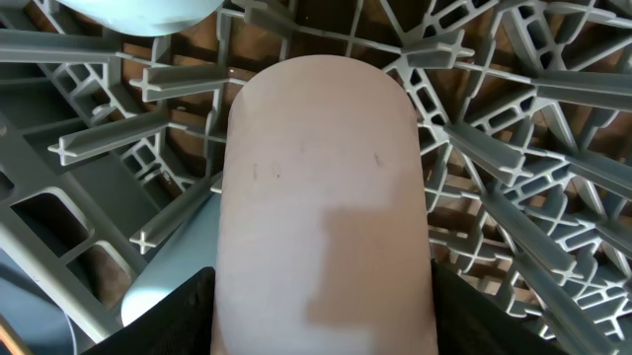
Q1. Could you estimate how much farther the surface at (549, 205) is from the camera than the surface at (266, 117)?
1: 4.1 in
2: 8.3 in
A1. 1

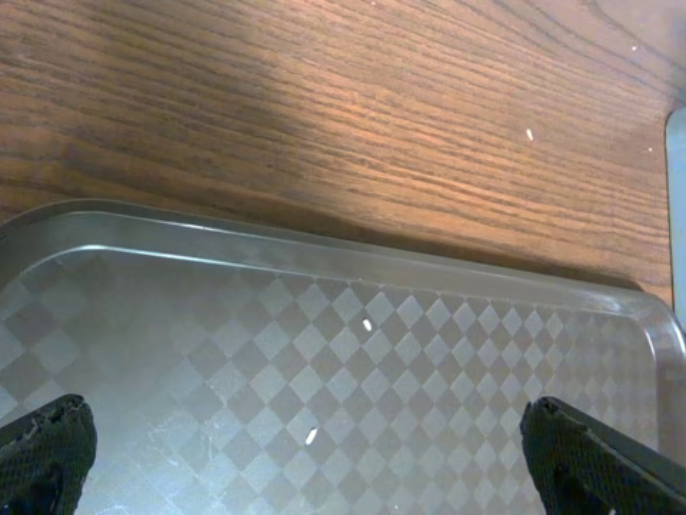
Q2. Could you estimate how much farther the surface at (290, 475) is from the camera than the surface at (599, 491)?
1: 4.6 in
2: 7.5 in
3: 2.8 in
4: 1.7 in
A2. 1

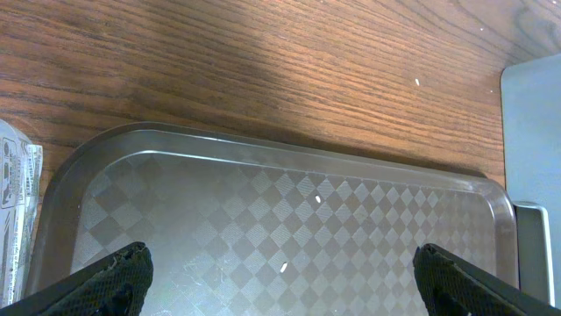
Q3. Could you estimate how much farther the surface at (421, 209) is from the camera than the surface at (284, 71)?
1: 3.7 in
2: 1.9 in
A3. 2

